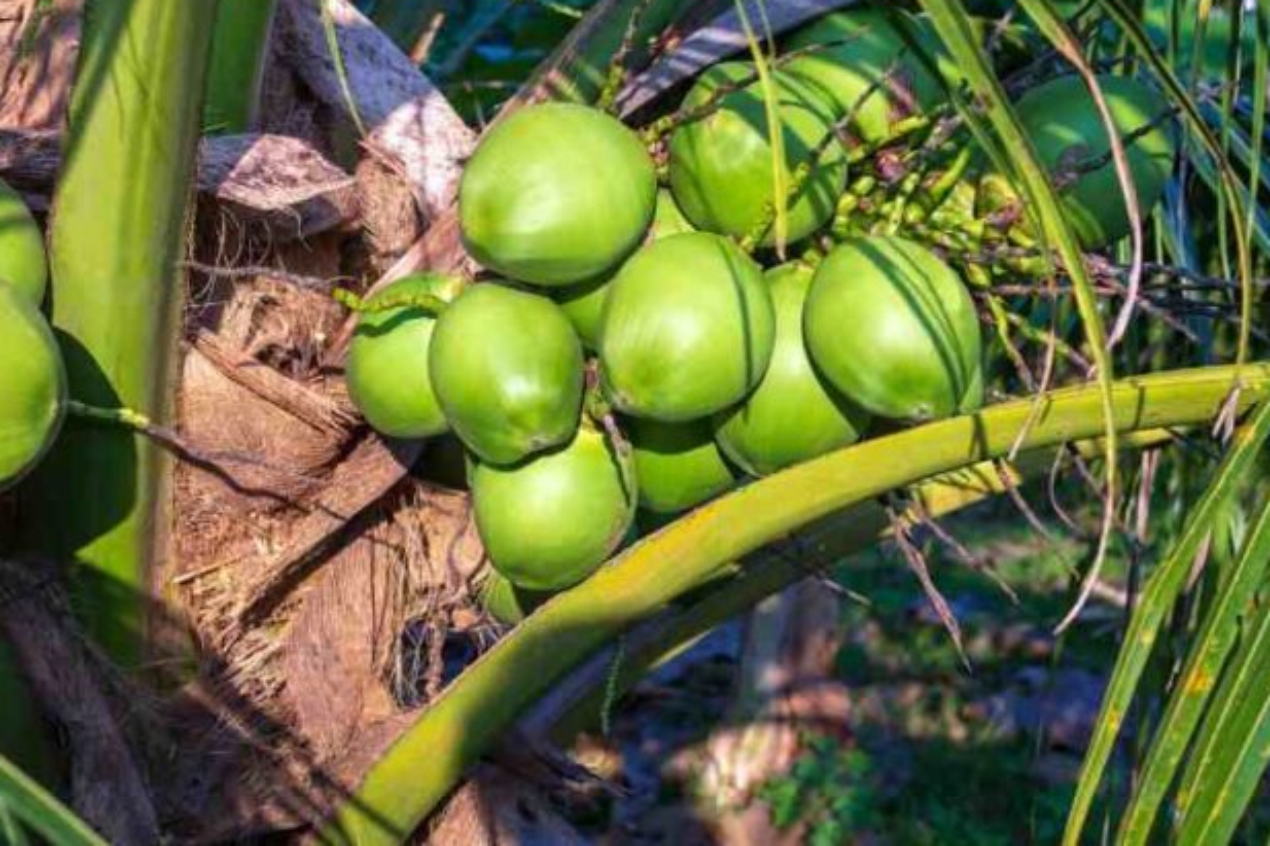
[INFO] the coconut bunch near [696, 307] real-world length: 0.74 m.
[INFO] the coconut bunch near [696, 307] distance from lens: 2.51 m.
